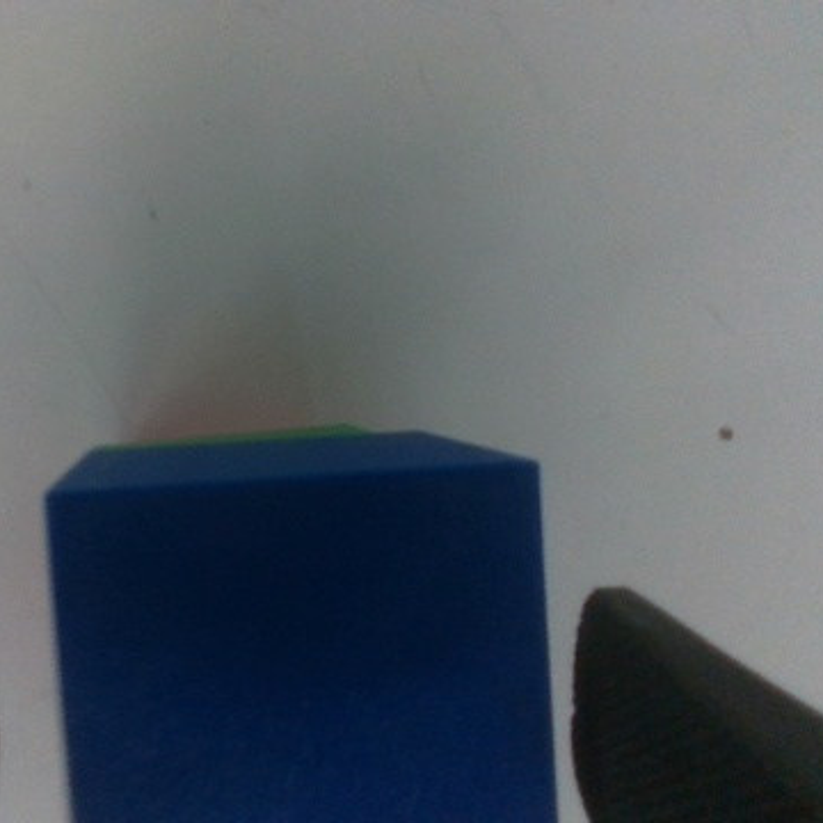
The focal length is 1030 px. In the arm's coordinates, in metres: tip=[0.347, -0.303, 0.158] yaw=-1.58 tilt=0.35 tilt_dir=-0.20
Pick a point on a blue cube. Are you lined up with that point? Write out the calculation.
Blue cube: at (298, 629)
Where the gripper would land: (282, 630)
Error right in the picture ≈ 0.002 m
Error up in the picture ≈ 0.000 m
Picture right, in the arm's axes = (cos(yaw), sin(yaw)) = (cos(-1.58), sin(-1.58)) = (-0.009, -1.000)
Picture up, in the arm's axes = (-sin(yaw), cos(yaw)) = (1.000, -0.009)
Move = error right * picture right + error up * picture up = 0.002 * (-0.009, -1.000) + 0.000 * (1.000, -0.009) = (0.000, -0.002) m
Goal = tip + move = (0.347, -0.303) + (0.000, -0.002) = (0.347, -0.305) m
Distance to move = sqrt(0.000^2 + (-0.002)^2) = 0.002 m
Lined up (within 0.02 m)? 0.002 < 0.02, so yes
